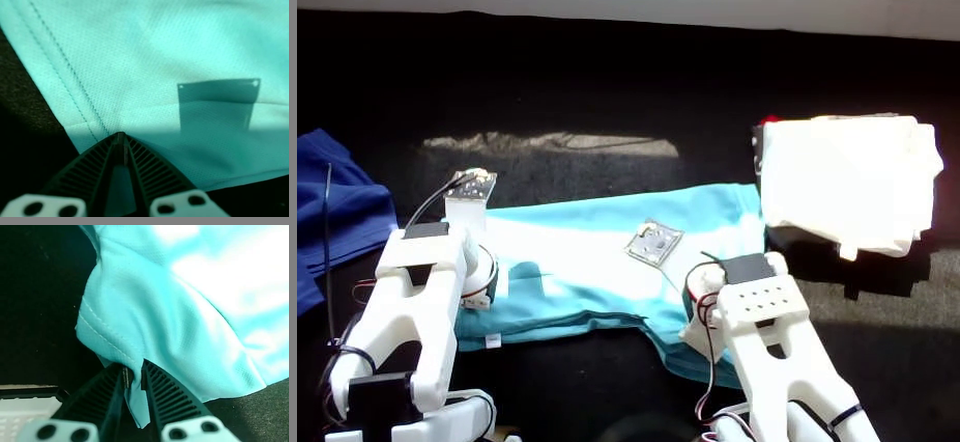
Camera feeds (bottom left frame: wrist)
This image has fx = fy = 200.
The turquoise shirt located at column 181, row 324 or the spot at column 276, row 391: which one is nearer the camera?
turquoise shirt located at column 181, row 324
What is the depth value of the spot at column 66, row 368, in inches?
6.6
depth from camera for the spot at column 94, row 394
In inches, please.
3.8
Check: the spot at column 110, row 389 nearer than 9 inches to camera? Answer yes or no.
yes
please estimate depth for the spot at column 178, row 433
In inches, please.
3.0
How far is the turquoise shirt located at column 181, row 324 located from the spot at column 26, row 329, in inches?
4.4
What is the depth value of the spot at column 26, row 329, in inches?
6.0
